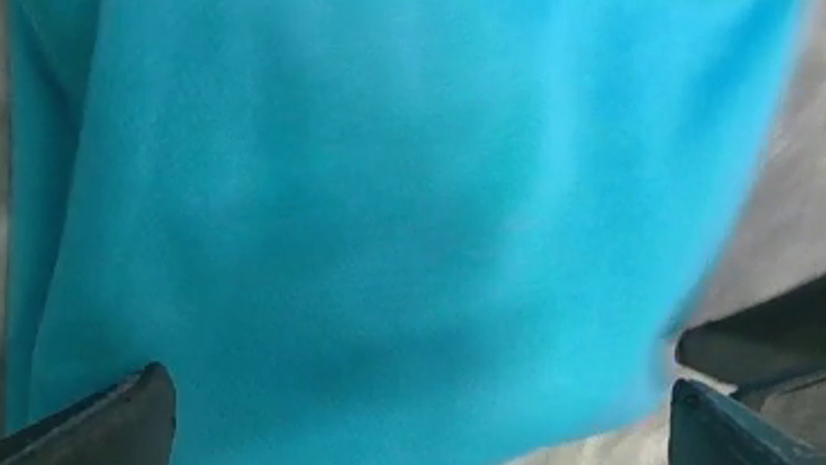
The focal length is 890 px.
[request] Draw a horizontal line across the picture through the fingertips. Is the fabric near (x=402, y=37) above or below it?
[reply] Above.
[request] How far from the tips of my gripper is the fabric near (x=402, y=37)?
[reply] 77 millimetres.
